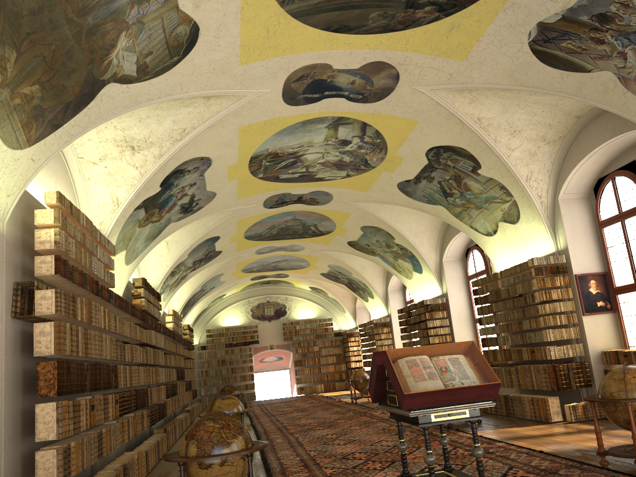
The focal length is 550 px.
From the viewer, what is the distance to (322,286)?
35481 mm

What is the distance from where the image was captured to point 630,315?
502 inches

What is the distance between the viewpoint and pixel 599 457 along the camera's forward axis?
28.2 ft

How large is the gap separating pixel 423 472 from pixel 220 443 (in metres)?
3.14

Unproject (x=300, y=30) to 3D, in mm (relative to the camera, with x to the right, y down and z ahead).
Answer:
(-300, -3708, 9333)

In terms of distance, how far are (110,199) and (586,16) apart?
31.5 feet

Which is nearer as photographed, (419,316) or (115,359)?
(115,359)

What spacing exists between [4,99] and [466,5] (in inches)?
275

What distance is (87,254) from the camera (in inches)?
377

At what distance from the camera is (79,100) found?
7.78 meters

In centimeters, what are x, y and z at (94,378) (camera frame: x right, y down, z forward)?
(-381, 220, 940)

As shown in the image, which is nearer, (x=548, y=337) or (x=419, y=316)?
(x=548, y=337)

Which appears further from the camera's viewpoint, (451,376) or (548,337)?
(548,337)

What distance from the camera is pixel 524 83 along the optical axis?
10595 millimetres

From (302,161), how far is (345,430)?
756cm

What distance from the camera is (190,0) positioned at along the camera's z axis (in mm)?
7582

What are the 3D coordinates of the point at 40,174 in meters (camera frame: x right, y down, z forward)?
(-4.73, -1.27, 9.39)

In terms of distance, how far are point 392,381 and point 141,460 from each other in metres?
6.25

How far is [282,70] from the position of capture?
10.5m

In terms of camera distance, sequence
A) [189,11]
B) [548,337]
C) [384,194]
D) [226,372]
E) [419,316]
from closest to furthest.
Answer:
1. [189,11]
2. [548,337]
3. [384,194]
4. [419,316]
5. [226,372]

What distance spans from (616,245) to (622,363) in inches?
108

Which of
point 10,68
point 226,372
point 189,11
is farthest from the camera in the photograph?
point 226,372

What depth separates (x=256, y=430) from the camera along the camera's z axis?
1743cm
